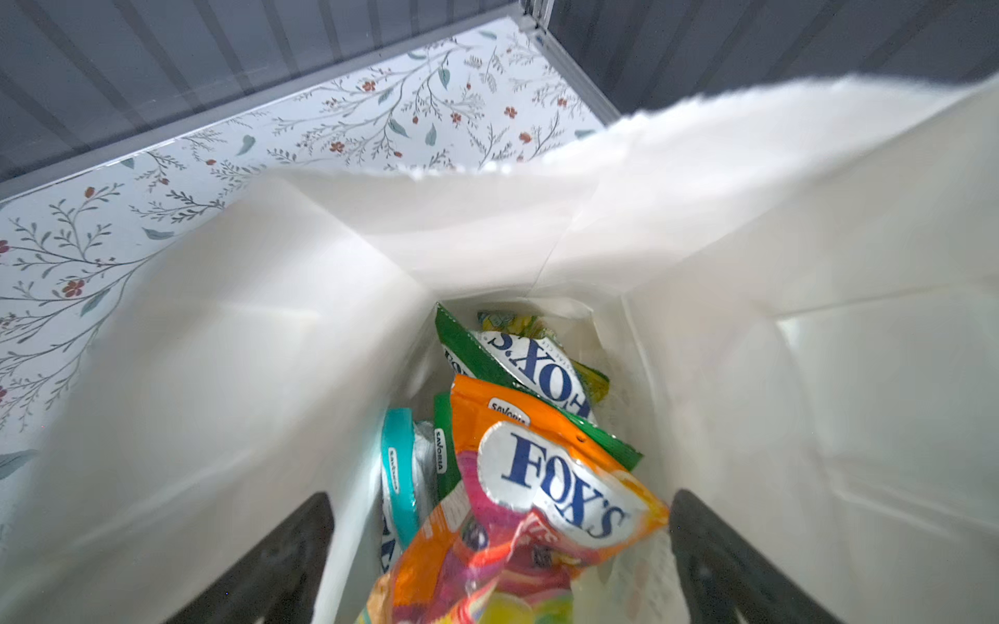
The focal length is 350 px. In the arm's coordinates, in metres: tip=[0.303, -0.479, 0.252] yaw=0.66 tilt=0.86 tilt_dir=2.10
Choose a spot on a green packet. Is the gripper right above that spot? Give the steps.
Green packet: at (469, 357)
Where the gripper would land: (476, 497)
Error right in the picture ≈ -0.001 m
Error up in the picture ≈ 0.065 m
Picture right, in the arm's axes = (cos(yaw), sin(yaw)) = (cos(0.66), sin(0.66)) = (0.790, 0.613)
Picture up, in the arm's axes = (-sin(yaw), cos(yaw)) = (-0.613, 0.790)
Move = error right × picture right + error up × picture up = -0.001 × (0.790, 0.613) + 0.065 × (-0.613, 0.790) = (-0.041, 0.051) m
New position = tip + move = (0.303, -0.479) + (-0.041, 0.051) = (0.262, -0.428) m
Distance to move = √((-0.041)² + 0.051²) = 0.065 m
Lined up (within 0.02 m)? 0.065 ≥ 0.02, so no
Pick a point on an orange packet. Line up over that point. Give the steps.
Orange packet: at (545, 487)
Where the gripper would land: (476, 497)
Error right in the picture ≈ 0.030 m
Error up in the picture ≈ 0.002 m
Picture right, in the arm's axes = (cos(yaw), sin(yaw)) = (cos(0.66), sin(0.66)) = (0.790, 0.613)
Picture up, in the arm's axes = (-sin(yaw), cos(yaw)) = (-0.613, 0.790)
Move = error right × picture right + error up × picture up = 0.030 × (0.790, 0.613) + 0.002 × (-0.613, 0.790) = (0.022, 0.020) m
New position = tip + move = (0.303, -0.479) + (0.022, 0.020) = (0.325, -0.459) m
Distance to move = √(0.022² + 0.020²) = 0.030 m
Lined up already (within 0.02 m)? 0.030 ≥ 0.02, so no
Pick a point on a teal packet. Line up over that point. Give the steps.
Teal packet: at (396, 464)
Where the gripper would land: (476, 497)
Error right in the picture ≈ -0.040 m
Error up in the picture ≈ 0.012 m
Picture right, in the arm's axes = (cos(yaw), sin(yaw)) = (cos(0.66), sin(0.66)) = (0.790, 0.613)
Picture up, in the arm's axes = (-sin(yaw), cos(yaw)) = (-0.613, 0.790)
Move = error right × picture right + error up × picture up = -0.040 × (0.790, 0.613) + 0.012 × (-0.613, 0.790) = (-0.039, -0.015) m
New position = tip + move = (0.303, -0.479) + (-0.039, -0.015) = (0.264, -0.494) m
Distance to move = √((-0.039)² + (-0.015)²) = 0.042 m
Lined up already (within 0.02 m)? 0.042 ≥ 0.02, so no
